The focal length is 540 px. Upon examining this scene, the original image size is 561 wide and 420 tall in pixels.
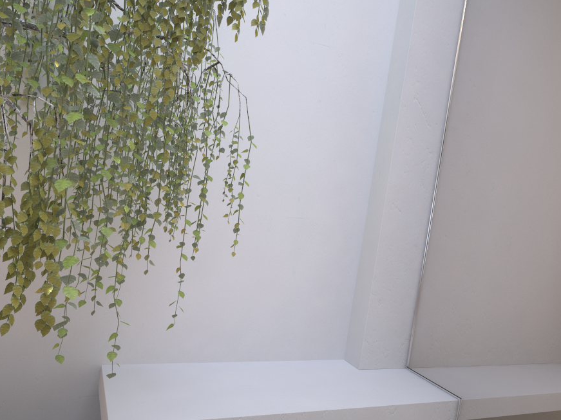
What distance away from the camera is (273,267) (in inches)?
110

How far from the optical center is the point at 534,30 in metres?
2.27

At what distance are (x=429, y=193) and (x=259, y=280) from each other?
983 millimetres

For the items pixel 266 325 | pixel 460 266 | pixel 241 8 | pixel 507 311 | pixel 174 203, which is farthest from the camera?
pixel 266 325

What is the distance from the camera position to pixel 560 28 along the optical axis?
2117 mm

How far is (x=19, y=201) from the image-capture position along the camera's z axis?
2467mm

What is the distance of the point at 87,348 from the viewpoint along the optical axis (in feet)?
8.43

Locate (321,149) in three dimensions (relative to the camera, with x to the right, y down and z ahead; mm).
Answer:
(200, -310, 2837)

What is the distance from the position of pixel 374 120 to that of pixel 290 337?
122 cm

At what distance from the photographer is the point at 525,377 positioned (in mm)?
2008

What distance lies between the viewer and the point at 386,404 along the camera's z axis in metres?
2.27

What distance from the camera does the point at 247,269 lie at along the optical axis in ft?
9.05

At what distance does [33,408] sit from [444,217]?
1.99 m

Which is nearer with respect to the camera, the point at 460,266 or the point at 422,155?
the point at 460,266

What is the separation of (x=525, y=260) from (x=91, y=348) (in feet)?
6.22

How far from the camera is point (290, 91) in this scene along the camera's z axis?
9.09ft

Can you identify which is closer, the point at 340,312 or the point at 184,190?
the point at 184,190

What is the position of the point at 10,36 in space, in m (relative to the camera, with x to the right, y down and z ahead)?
(-0.55, -0.36, 1.33)

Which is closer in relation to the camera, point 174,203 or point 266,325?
point 174,203

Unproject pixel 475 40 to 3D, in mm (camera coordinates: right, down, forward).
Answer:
(964, -881, 2692)

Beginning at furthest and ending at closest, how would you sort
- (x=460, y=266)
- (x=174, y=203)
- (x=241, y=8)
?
(x=460, y=266) → (x=174, y=203) → (x=241, y=8)

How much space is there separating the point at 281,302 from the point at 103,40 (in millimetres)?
1658

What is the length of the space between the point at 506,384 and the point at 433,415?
1.32 ft
